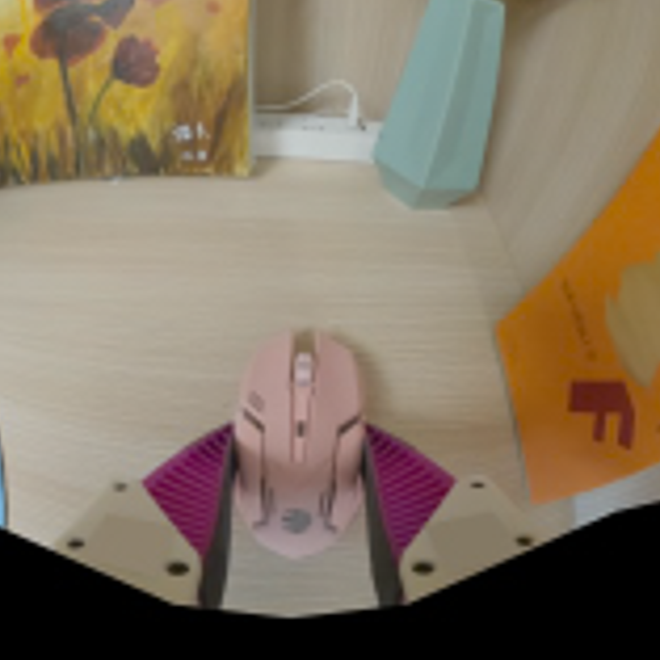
> Locate the flower painting and estimate the distance from the camera (metres). Answer "can't see it" if you can't see it.
<94, 18>, 0.161 meters
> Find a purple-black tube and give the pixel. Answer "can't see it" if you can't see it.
can't see it
> From this vantage point, how far off is the pale wooden worktop at <241, 258>? Answer in metres. Answer "can't see it" if you can't see it.
Depth: 0.259 meters.
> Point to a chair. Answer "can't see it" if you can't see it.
can't see it
